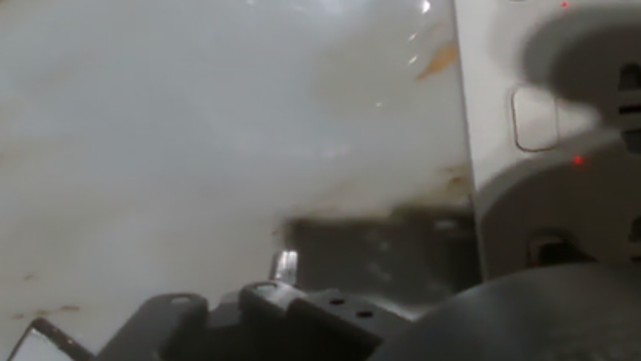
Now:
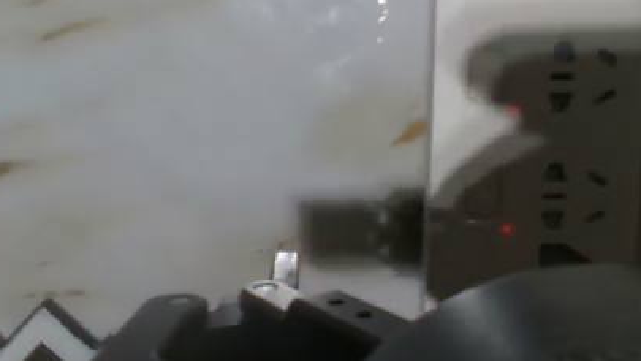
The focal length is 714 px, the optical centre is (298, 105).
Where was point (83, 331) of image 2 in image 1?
[78, 350]
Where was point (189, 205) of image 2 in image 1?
[183, 186]
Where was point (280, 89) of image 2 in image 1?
[272, 29]
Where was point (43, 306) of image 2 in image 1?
[33, 326]
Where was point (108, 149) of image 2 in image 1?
[80, 131]
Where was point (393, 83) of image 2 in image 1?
[409, 1]
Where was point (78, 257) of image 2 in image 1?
[64, 264]
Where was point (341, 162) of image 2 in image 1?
[358, 110]
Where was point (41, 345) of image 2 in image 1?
out of view
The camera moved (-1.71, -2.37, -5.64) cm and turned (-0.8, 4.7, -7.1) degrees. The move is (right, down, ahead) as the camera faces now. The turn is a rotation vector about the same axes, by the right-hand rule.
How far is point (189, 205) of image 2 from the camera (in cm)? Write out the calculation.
In image 1: (183, 186)
Lens distortion: small
Without the rotation = (183, 186) rotated by (0.8, -4.7, 7.1) degrees = (114, 159)
Disparity in x = 114 − 189 = -75 px
Pixels from centre = 114 − 298 = -184 px
Depth = (focal length × move right − pixels from centre × move ahead) / disparity = (714 × (-1.71) − (-184) × (-5.64)) / (-75) = (-1220.94 − 1037.76) / (-75) = -2258.7 / (-75) = 30.1 cm
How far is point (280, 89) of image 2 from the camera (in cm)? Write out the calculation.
In image 1: (272, 29)
Lens distortion: small
Without the rotation = (272, 29) rotated by (0.8, -4.7, 7.1) degrees = (223, 12)
Disparity in y = 12 − 89 = -77 px
Pixels from centre = 12 − 105 = -93 px
Depth = (focal length × move down − pixels from centre × move ahead) / disparity = (714 × (-2.37) − (-93) × (-5.64)) / (-77) = (-1692.18 − 524.52) / (-77) = -2216.7 / (-77) = 28.8 cm
